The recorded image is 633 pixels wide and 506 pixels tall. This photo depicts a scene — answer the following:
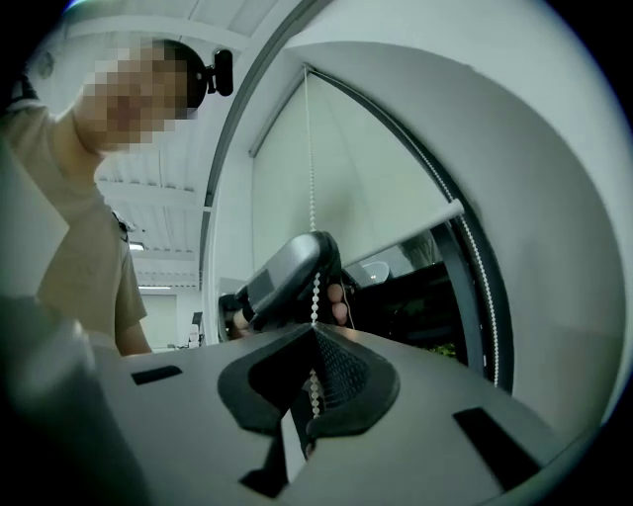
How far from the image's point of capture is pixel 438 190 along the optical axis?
188 millimetres

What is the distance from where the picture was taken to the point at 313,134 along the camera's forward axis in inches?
18.27

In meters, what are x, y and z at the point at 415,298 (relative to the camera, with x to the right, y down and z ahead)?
(0.609, 0.283, 0.778)

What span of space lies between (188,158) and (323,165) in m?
1.619

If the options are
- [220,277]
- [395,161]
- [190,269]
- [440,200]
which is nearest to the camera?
[440,200]

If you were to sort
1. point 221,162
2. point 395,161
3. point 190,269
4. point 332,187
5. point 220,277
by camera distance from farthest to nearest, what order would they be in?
point 190,269 > point 221,162 > point 220,277 > point 332,187 > point 395,161

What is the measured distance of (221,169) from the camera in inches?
50.38

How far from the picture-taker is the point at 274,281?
11.2 centimetres

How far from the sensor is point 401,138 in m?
0.233

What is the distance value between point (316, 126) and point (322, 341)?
0.635m

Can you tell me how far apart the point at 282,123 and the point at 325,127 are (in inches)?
22.20

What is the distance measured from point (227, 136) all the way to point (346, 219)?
1.389m

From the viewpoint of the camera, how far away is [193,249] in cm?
261.2

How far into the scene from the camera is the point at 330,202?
1.205 feet

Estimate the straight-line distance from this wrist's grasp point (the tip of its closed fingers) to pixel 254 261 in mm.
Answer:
705

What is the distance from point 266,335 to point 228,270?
66.5 centimetres

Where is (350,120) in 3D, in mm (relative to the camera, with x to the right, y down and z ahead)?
(101, -373, 334)

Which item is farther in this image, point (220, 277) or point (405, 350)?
point (220, 277)

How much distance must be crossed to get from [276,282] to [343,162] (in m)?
0.360

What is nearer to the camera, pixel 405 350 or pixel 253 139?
pixel 405 350

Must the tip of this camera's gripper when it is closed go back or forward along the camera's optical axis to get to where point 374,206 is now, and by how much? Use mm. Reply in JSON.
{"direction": "forward", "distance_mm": 171}

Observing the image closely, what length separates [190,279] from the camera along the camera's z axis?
12.117ft

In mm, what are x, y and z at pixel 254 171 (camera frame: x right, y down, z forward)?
(-448, -603, 992)

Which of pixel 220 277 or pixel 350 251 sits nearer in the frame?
pixel 350 251

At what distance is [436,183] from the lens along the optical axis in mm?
190

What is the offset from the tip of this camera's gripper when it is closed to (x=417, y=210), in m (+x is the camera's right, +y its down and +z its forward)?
(0.178, -0.123, 0.107)

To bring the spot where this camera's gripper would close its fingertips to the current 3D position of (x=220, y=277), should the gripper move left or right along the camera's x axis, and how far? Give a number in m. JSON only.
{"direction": "left", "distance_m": 0.416}
